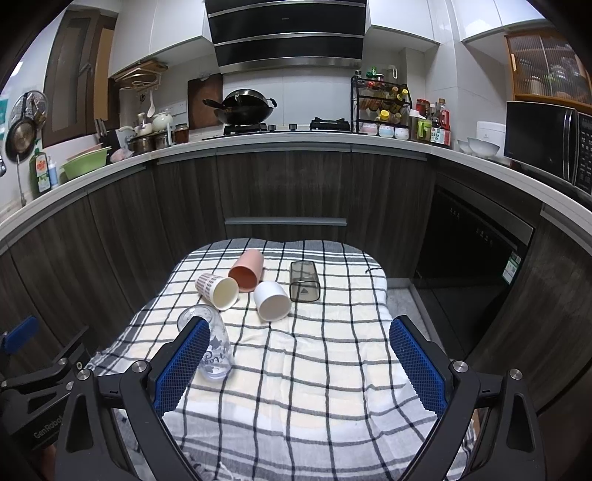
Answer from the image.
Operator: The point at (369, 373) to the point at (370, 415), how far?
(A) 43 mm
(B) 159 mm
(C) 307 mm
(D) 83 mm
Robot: D
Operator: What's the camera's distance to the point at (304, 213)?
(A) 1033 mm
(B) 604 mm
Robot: A
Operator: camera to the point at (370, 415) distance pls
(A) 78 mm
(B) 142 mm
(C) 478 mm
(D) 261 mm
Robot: D
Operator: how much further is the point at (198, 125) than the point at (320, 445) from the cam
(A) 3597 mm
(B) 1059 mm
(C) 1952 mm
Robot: B
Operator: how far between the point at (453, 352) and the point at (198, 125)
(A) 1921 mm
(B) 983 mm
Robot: A
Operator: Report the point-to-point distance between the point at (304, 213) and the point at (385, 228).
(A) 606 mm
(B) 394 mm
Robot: B
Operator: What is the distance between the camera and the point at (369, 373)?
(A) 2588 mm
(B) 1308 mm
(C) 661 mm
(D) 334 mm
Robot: D
